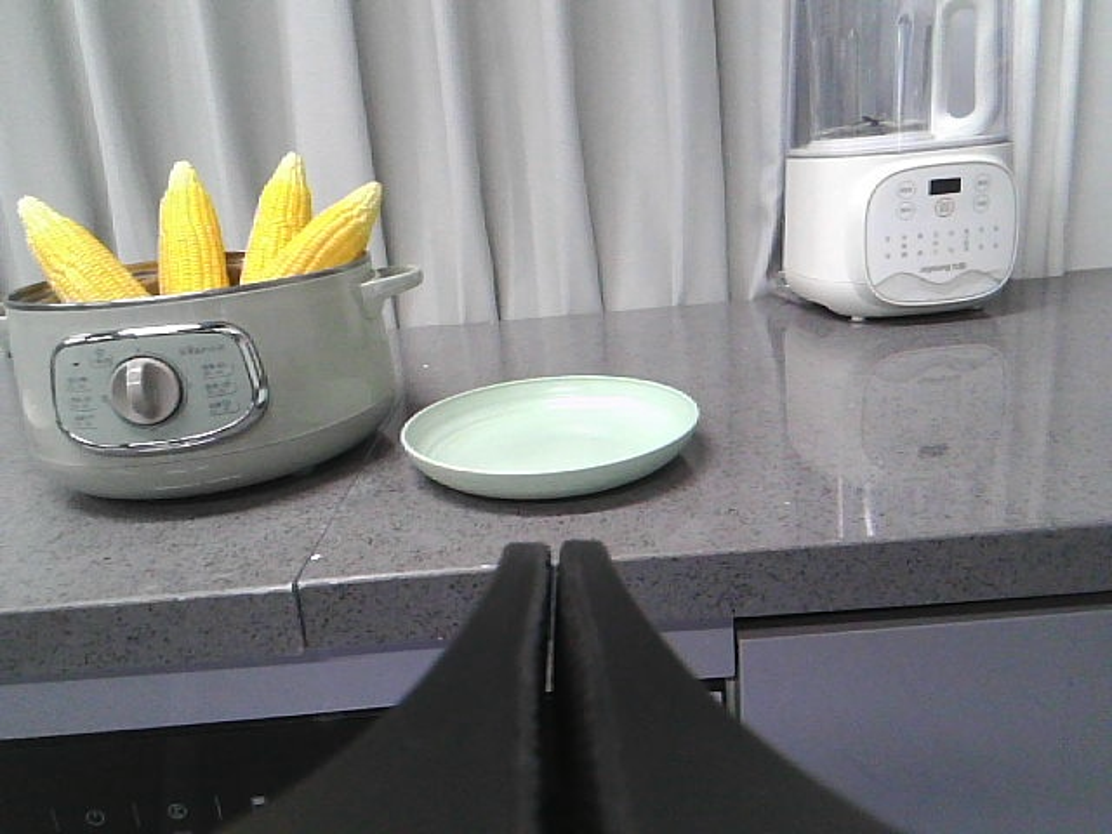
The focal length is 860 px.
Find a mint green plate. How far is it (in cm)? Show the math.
Pixel: (553, 431)
Edge pixels: (400, 437), (690, 437)
Size in the image = 690 − 400 = 290 px
Actual size ≈ 19.0 cm
Distance = focal length × actual size / size in the image = 860 × 19.0 / 290 = 56.3 cm
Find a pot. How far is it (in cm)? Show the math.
Pixel: (191, 391)
Edge pixels: (209, 293), (224, 489)
Size in the image = √((224 − 209)² + (489 − 293)²) = 197 px
Actual size ≈ 12.2 cm
Distance = focal length × actual size / size in the image = 860 × 12.2 / 197 = 53.3 cm
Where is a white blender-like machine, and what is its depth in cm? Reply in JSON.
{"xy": [899, 191], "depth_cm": 80.9}
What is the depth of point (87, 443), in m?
0.510
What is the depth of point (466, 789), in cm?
6.3
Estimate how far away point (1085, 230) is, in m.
1.032
